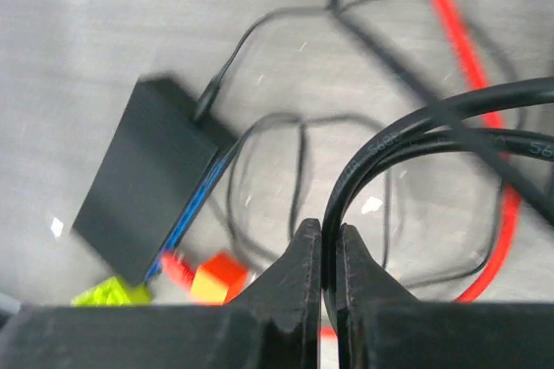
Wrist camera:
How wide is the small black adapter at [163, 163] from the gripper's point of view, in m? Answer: 0.069 m
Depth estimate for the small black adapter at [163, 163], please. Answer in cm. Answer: 25.5 cm
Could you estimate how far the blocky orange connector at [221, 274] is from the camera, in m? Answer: 0.275 m
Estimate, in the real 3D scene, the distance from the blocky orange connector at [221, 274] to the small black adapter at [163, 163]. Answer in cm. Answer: 8.0 cm
